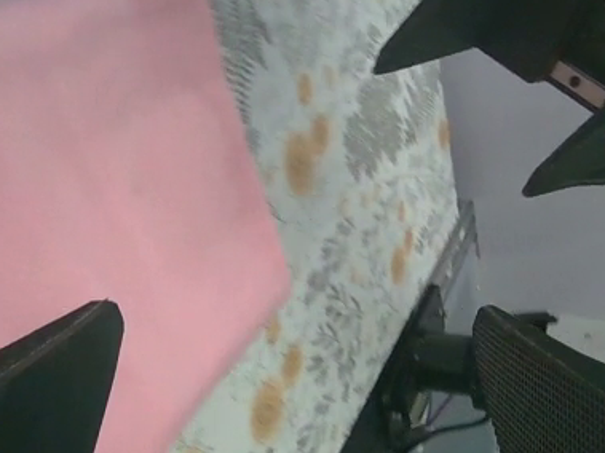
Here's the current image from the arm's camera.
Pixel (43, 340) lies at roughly 11.2 centimeters from the camera.
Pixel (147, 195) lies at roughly 31.2 centimeters from the camera.
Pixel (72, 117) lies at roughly 26.9 centimeters from the camera.
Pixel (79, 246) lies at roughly 27.3 centimeters from the camera.
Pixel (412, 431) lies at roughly 64.1 centimeters from the camera.
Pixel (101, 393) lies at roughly 13.8 centimeters from the camera.
